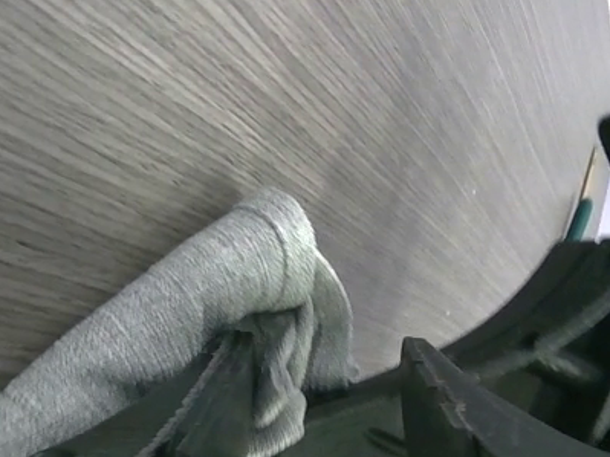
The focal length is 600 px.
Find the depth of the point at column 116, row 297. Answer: 129 millimeters
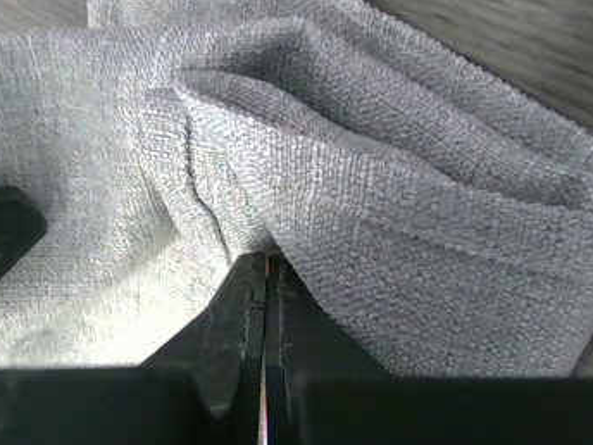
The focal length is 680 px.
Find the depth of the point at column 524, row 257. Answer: 103 millimeters
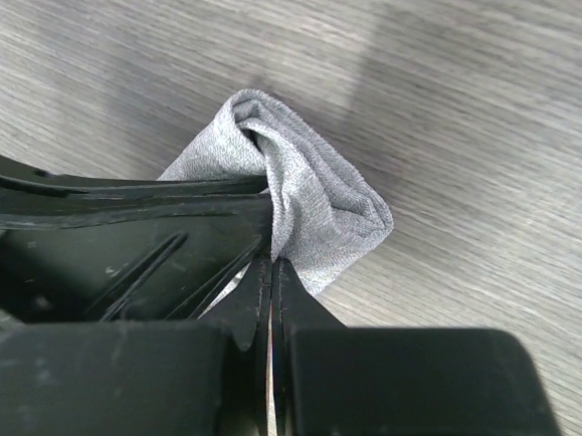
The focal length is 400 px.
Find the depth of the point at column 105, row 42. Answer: 164 millimeters
